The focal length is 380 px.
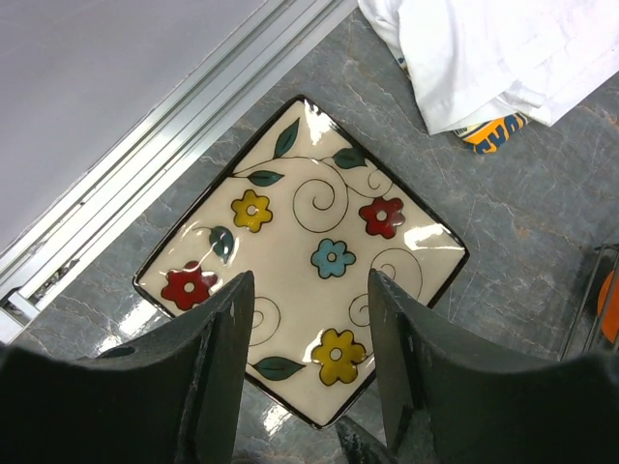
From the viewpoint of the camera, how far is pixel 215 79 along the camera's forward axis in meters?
0.321

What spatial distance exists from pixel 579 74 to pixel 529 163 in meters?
0.090

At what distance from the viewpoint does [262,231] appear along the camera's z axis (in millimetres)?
320

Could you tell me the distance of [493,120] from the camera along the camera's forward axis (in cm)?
33.3

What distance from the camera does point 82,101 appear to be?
26.4cm

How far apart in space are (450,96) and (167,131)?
24.1 centimetres

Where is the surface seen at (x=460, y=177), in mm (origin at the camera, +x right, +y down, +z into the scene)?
(137, -53, 355)

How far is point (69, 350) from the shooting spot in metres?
0.311

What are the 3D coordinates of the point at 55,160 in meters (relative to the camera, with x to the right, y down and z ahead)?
(-0.205, -0.057, 0.296)

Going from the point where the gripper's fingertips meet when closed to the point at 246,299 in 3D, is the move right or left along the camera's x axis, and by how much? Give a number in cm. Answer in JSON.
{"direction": "left", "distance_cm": 2.2}

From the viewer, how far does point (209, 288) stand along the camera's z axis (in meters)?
0.314

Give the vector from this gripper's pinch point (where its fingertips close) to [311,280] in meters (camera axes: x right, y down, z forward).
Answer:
(-0.001, 0.022, 0.180)

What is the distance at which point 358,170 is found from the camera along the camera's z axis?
325mm

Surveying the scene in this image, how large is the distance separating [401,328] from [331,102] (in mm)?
280

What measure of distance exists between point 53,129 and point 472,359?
30.4 cm

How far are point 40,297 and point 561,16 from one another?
0.510 meters

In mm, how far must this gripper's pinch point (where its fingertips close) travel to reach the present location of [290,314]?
186

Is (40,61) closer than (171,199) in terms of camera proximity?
Yes

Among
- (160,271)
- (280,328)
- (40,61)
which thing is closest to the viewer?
(40,61)

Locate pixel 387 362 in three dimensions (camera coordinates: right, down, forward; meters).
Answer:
(0.021, 0.038, 0.111)

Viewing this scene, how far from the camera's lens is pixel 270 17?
333 mm

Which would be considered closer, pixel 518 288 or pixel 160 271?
pixel 160 271

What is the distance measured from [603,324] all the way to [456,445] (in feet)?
1.263

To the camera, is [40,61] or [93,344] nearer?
[40,61]

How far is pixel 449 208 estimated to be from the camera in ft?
1.165

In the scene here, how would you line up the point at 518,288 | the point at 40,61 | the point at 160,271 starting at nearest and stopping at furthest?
the point at 40,61 → the point at 160,271 → the point at 518,288

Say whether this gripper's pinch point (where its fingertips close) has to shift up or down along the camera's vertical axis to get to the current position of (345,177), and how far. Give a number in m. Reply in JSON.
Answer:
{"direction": "up", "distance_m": 0.067}
